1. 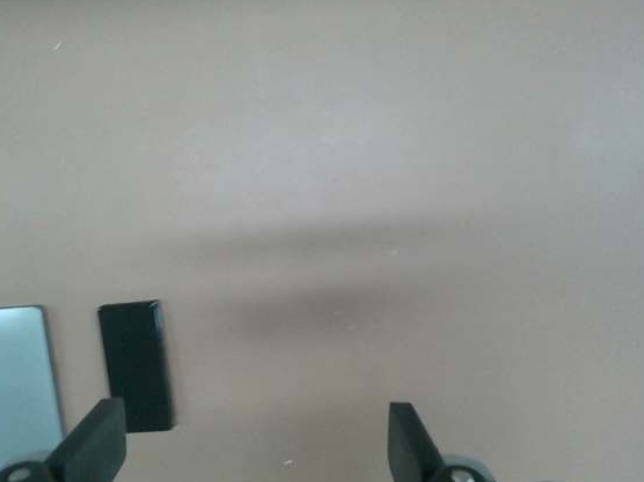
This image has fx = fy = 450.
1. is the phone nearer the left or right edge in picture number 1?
left
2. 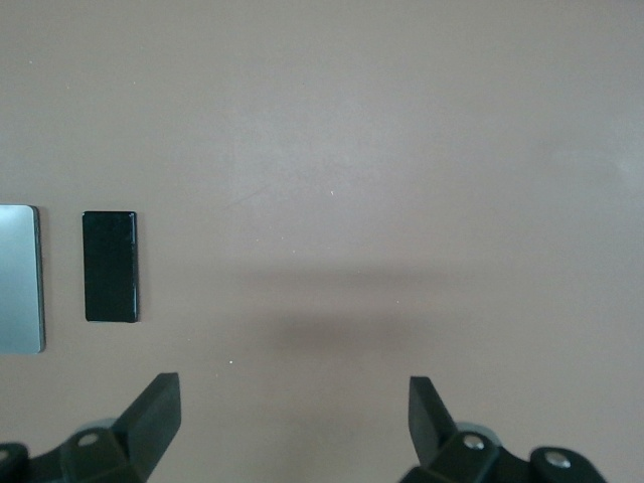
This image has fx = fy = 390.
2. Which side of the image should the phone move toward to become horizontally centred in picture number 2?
right
